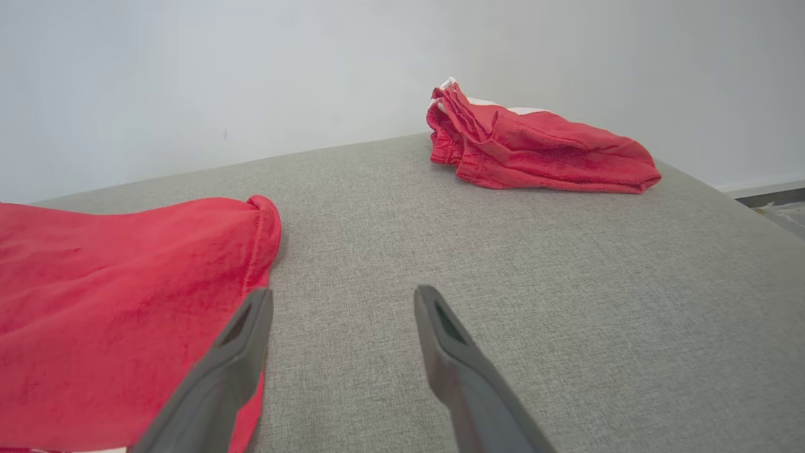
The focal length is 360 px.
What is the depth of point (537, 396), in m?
0.163
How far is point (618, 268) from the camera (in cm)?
21.5
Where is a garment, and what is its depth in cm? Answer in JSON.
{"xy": [514, 147], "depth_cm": 27.8}
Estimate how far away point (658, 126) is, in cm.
63.9
